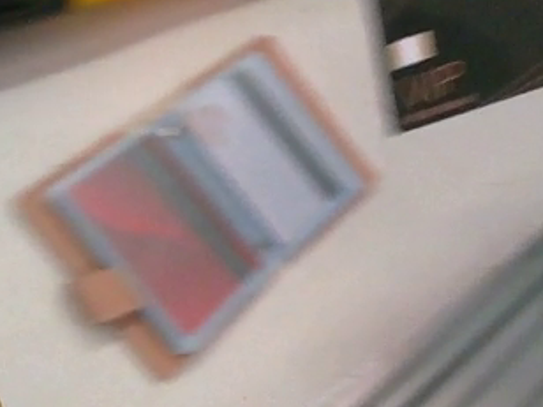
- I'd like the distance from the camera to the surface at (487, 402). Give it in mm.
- 394 millimeters.
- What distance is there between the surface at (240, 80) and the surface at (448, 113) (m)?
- 0.166 meters.
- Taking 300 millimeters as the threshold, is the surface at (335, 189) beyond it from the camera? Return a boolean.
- True
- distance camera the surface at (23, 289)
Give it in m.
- 0.310 meters.
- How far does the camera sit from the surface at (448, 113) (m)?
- 0.219 meters.
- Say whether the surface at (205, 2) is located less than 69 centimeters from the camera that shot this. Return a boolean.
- True
